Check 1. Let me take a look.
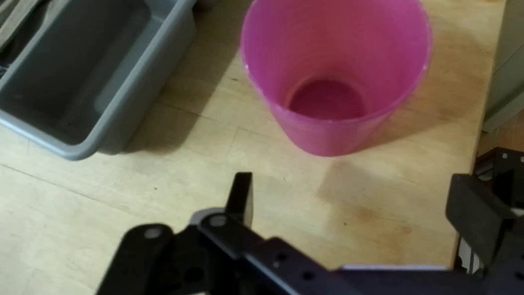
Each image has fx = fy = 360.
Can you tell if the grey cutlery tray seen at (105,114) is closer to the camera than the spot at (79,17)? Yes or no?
yes

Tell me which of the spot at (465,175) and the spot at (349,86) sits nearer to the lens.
Going with the spot at (465,175).

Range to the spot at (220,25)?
I'd say 10.0 in.

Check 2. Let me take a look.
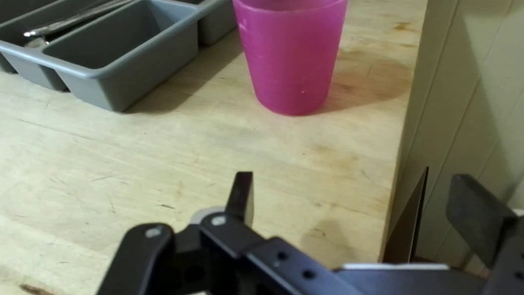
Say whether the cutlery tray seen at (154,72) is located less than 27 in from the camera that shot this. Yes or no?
yes

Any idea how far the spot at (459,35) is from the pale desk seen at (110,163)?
Around 26.1 in.

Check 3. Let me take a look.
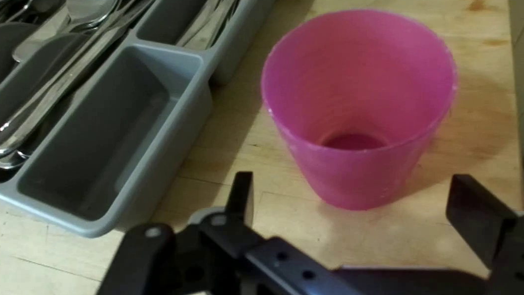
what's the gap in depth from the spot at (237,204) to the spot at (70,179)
Just about 3.9 in.

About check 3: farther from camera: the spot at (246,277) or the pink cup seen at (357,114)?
The pink cup seen at (357,114), I'd say.

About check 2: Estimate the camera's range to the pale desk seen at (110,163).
9.6 in, roughly.

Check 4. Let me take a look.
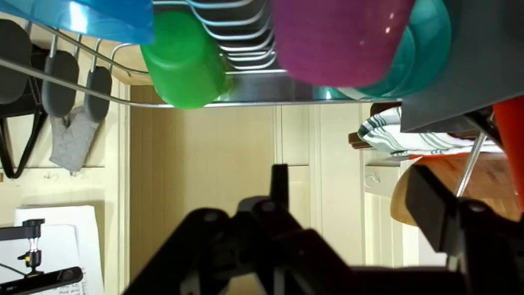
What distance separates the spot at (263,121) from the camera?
It's roughly 116.8 in from the lens.

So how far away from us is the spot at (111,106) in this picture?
81.1 in.

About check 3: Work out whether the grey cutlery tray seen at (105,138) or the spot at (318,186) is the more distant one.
It would be the grey cutlery tray seen at (105,138).

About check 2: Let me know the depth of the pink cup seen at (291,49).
Around 8.8 in.

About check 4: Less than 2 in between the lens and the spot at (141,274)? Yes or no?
no

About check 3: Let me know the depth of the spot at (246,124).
Its depth is about 9.8 in.

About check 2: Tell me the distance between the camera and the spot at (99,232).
The spot at (99,232) sits about 8.1 in away.

